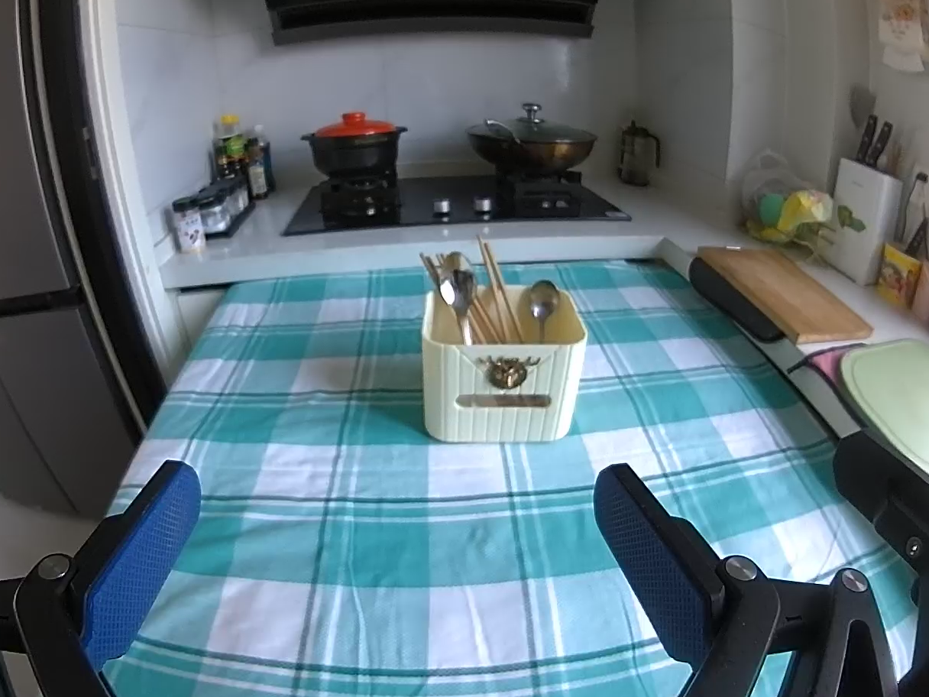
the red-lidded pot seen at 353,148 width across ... 199 millimetres
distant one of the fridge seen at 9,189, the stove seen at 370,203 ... the stove
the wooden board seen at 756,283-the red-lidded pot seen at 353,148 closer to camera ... the wooden board
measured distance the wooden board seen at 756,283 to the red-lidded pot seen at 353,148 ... 856 millimetres
